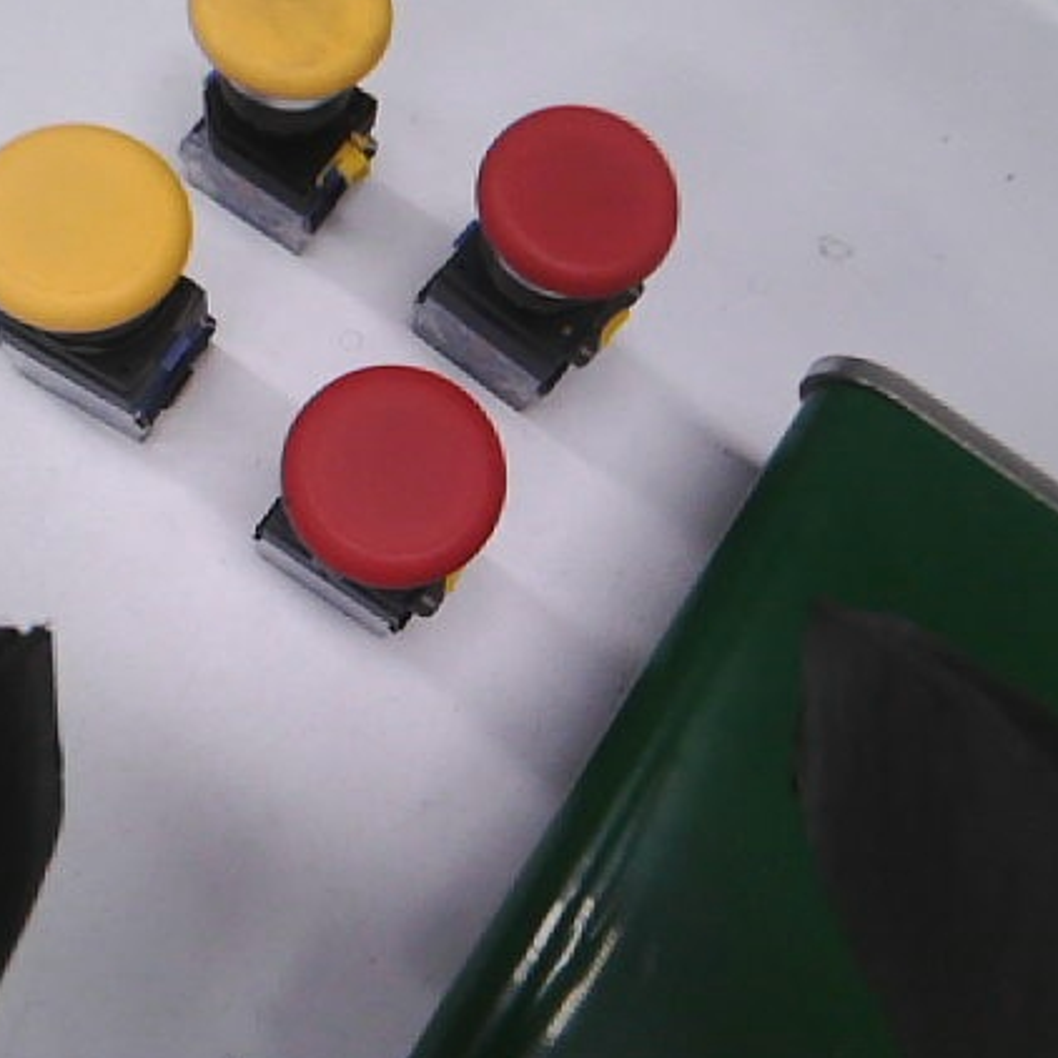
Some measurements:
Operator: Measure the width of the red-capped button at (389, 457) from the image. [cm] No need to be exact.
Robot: Approximately 4 cm
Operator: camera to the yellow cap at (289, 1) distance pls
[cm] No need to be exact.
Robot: Approximately 23 cm
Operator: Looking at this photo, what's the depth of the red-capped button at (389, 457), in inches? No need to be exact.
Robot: Approximately 8 in
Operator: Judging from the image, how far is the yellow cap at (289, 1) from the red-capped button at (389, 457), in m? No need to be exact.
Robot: Approximately 0.09 m
